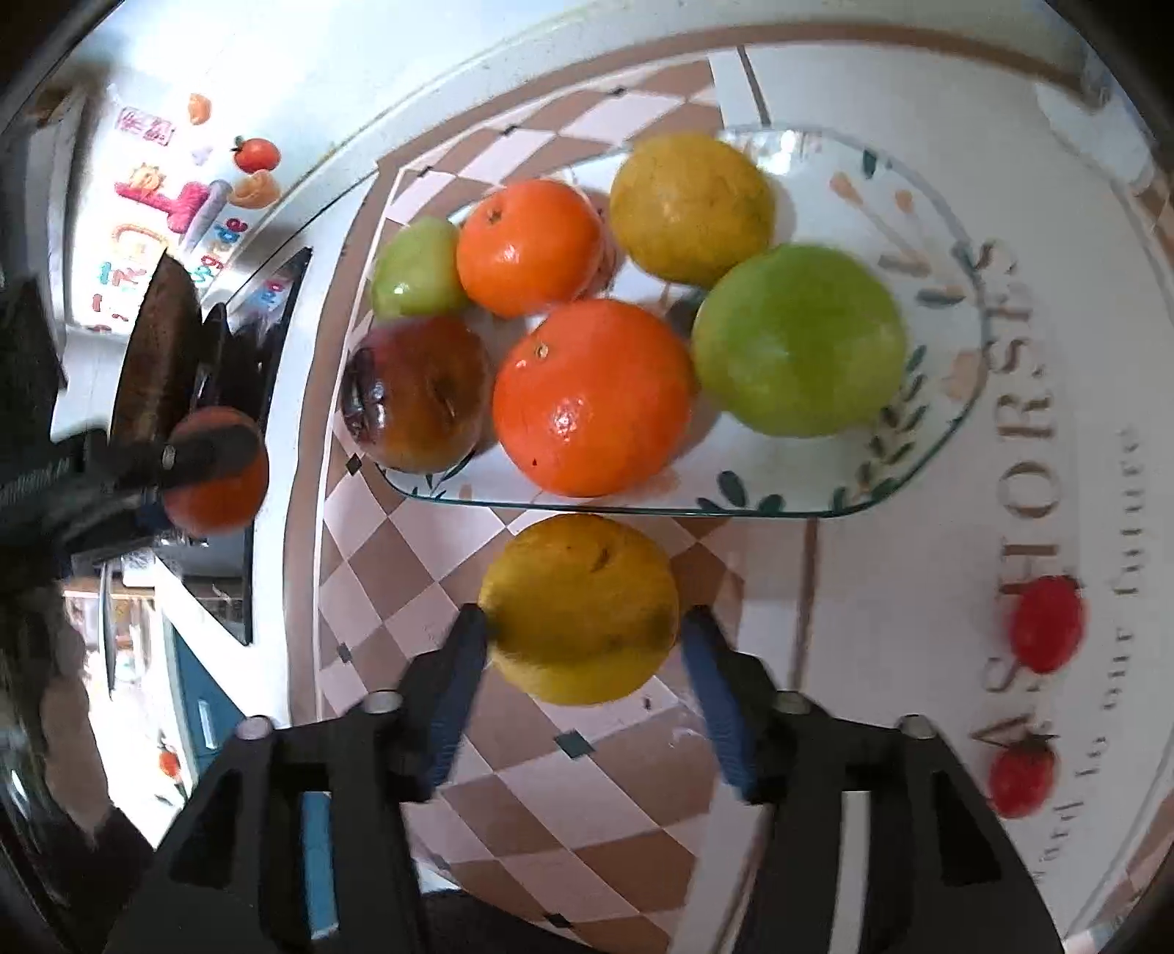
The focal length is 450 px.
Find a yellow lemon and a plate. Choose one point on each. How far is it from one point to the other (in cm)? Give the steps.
Yellow lemon: pixel (580, 607), depth ≈ 10.8 cm
Plate: pixel (841, 194), depth ≈ 12.2 cm
Gap across the image ≈ 17.4 cm
Depth gap = 12.2 - 10.8 = 1.4 cm
Total distance = √(gap across the image² + depth gap²) = √(17.4² + 1.4²) = 17.5 cm
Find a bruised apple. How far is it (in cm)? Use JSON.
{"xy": [413, 395], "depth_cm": 14.6}
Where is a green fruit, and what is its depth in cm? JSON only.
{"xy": [797, 339], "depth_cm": 9.3}
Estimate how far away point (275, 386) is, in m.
0.336
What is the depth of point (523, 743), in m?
0.179
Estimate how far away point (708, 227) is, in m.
0.115
